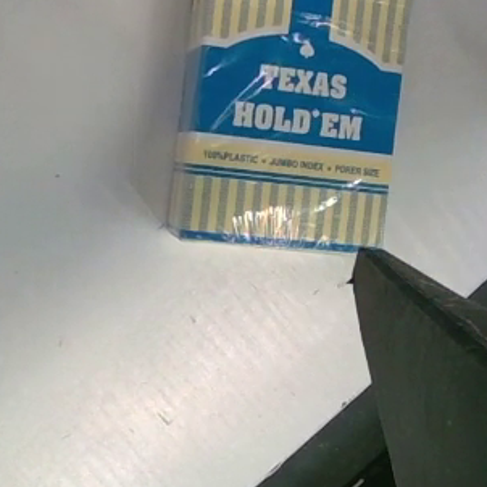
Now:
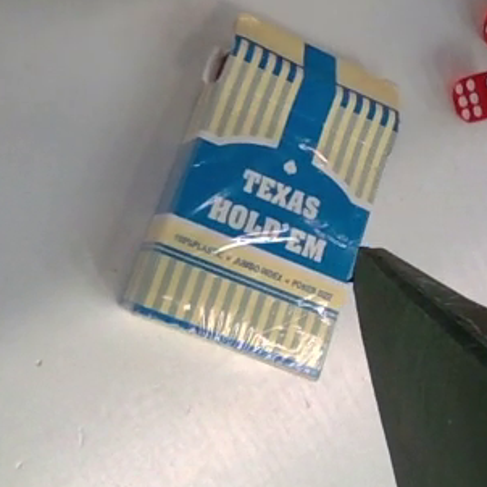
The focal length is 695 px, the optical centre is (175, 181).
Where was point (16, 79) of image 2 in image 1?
out of view
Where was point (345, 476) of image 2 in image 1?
[247, 385]
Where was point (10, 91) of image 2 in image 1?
out of view
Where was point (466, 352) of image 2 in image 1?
on the gripper
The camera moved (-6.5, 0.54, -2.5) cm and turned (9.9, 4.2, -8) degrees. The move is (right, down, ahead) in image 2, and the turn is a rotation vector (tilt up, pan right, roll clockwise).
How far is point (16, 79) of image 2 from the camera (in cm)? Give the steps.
Same point in image 1: out of view, so can't triangulate
Estimated depth ≈ 22.4 cm
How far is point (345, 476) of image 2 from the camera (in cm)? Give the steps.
Same point in image 1: (247, 385)
Lens distortion: small
With the camera's turn undone = (247, 385) rotated by (-9.9, -4.2, 8) degrees = (159, 528)
Shift in x = 159 − 345 = -186 px
Pixels from centre = 159 − 175 = -16 px
Depth = (focal length × move right − pixels from centre × move ahead) ÷ shift = (695 × (-6.5) − (-16) × (-2.5)) ÷ (-186) = (-4517.5 − 40) ÷ (-186) = -4557.5 ÷ (-186) = 24.5 cm
